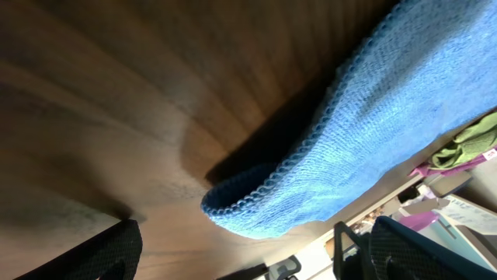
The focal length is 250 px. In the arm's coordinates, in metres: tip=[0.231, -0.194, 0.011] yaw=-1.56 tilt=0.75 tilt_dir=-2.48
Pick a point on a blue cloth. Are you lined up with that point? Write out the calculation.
Blue cloth: pixel (415, 86)
Spot straight below the gripper: (238, 211)
Offset right in the picture ≈ 0.104 m
Offset up in the picture ≈ 0.007 m
Picture right, in the arm's axes = (cos(yaw), sin(yaw)) = (cos(-1.56), sin(-1.56)) = (0.011, -1.000)
Picture up, in the arm's axes = (-sin(yaw), cos(yaw)) = (1.000, 0.011)
Move = offset right × picture right + offset up × picture up = 0.104 × (0.011, -1.000) + 0.007 × (1.000, 0.011) = (0.008, -0.104) m
Goal = tip + move = (0.231, -0.194) + (0.008, -0.104) = (0.239, -0.298) m
Length of the move = √(0.008² + (-0.104)²) = 0.104 m
Lined up (within 0.02 m)? 0.104 ≥ 0.02, so no
